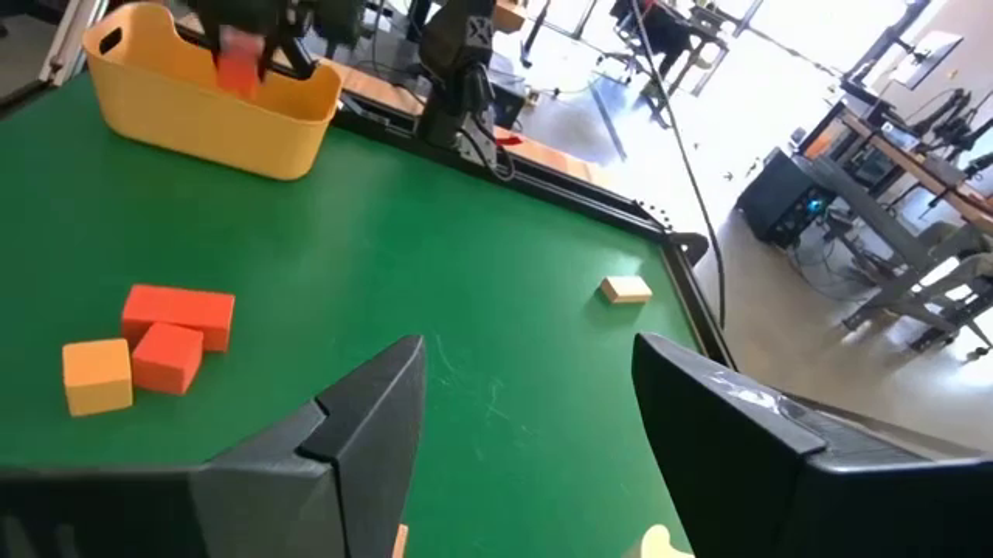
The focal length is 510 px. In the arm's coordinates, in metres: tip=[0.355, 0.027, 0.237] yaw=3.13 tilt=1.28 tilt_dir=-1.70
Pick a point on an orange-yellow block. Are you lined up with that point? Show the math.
Orange-yellow block: pixel (95, 358)
Where the gripper would land if lowered vertically: below the image
Offset right in the image ≈ -0.169 m
Offset up in the image ≈ 0.115 m
Image right, in the arm's axes = (cos(yaw), sin(yaw)) = (cos(3.13), sin(3.13)) = (-1.000, 0.012)
Image up, in the arm's axes = (-sin(yaw), cos(yaw)) = (-0.012, -1.000)
Move = offset right × image right + offset up × image up = -0.169 × (-1.000, 0.012) + 0.115 × (-0.012, -1.000) = (0.168, -0.117) m
New position = tip + move = (0.355, 0.027) + (0.168, -0.117) = (0.523, -0.090) m
Distance to move = √(0.168² + (-0.117)²) = 0.205 m
Lined up (within 0.02 m)? 0.205 ≥ 0.02, so no
